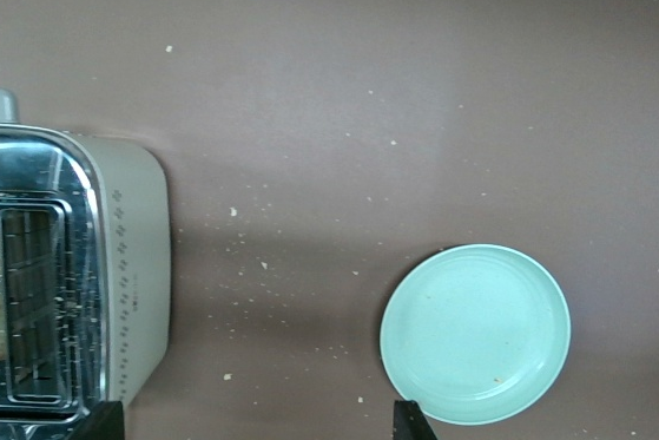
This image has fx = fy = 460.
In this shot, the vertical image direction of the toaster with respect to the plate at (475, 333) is up.
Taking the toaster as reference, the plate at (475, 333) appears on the right side in the photo.
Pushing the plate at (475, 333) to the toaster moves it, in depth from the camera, closer
